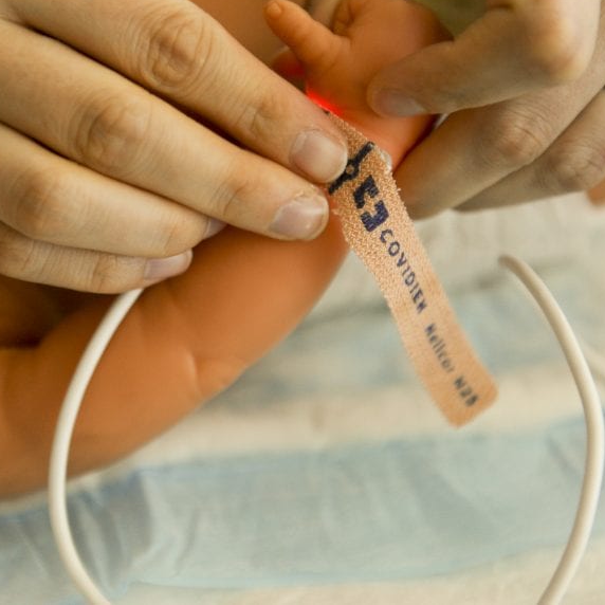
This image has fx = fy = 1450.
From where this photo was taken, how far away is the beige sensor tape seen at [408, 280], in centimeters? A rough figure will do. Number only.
32
